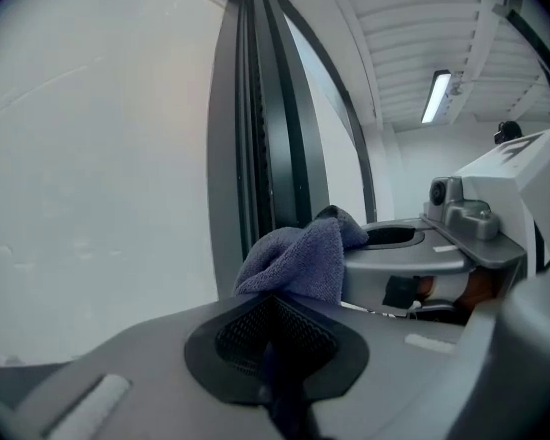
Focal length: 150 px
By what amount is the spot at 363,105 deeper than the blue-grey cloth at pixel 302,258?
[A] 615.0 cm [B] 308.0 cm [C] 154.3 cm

C

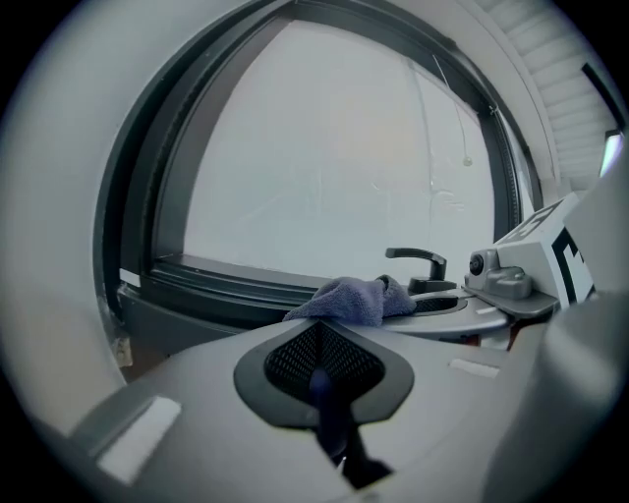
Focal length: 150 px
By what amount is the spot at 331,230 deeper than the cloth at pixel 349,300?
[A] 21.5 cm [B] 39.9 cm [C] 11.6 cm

C

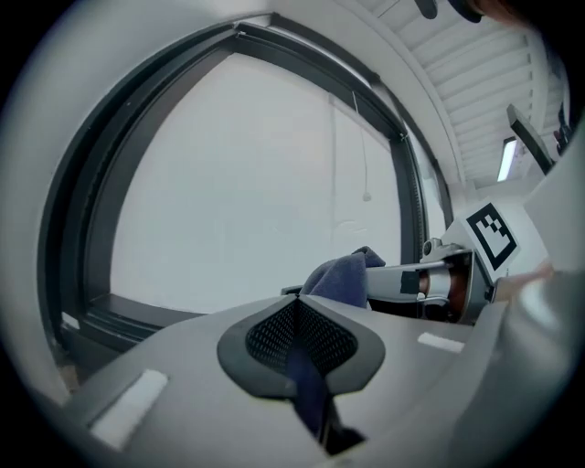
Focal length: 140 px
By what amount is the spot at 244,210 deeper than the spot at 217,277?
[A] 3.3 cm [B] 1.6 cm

A

